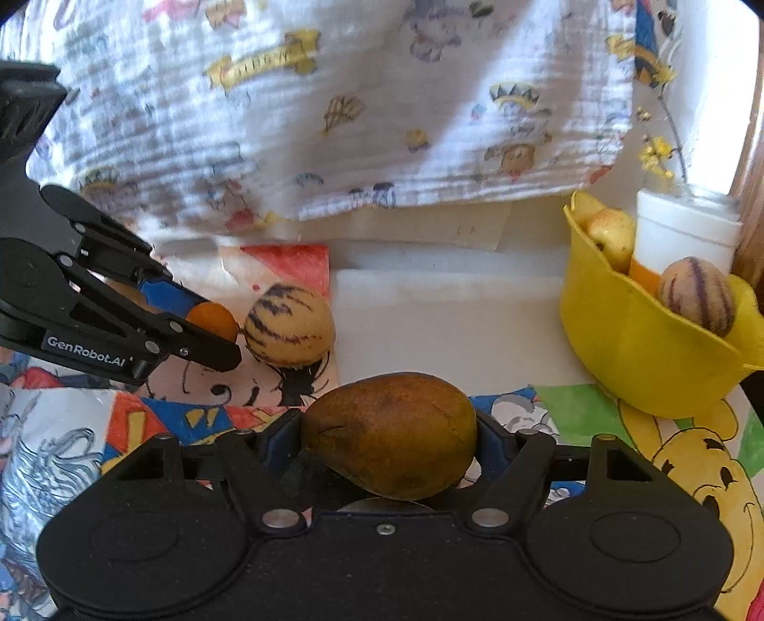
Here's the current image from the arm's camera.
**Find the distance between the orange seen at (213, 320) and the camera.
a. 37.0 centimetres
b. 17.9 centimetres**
b

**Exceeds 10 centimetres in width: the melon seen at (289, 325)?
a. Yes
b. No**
b

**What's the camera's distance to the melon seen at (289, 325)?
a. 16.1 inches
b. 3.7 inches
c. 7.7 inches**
c

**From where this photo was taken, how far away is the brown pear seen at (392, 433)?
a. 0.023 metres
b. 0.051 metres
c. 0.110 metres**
c

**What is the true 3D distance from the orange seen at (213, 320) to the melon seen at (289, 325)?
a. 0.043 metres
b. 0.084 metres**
a

